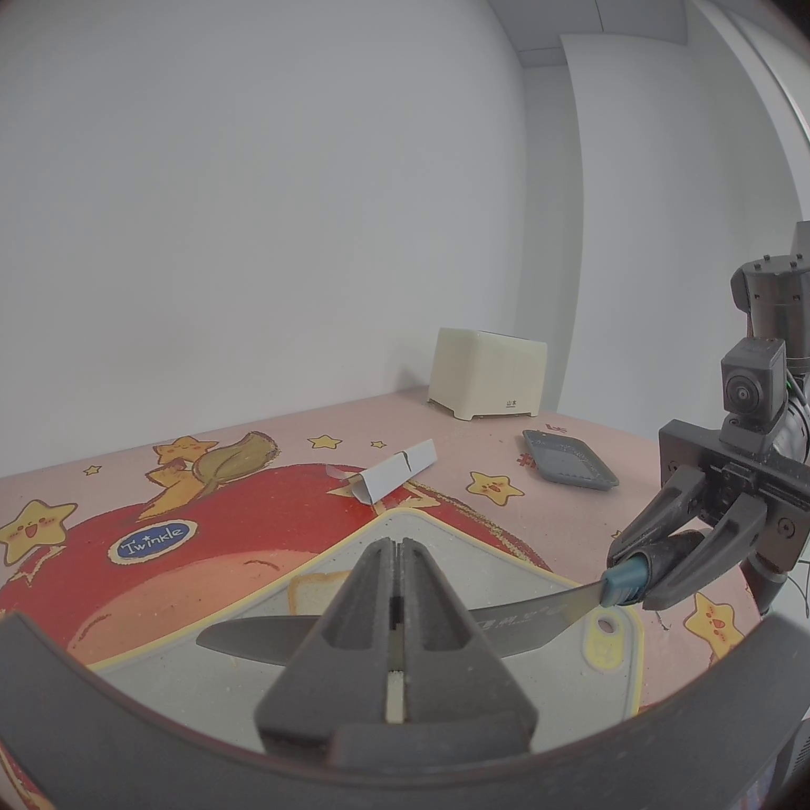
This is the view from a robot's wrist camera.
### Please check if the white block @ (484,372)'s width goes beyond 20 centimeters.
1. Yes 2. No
2. No

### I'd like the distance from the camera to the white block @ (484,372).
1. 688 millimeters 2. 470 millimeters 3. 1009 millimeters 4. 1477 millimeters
2. 470 millimeters

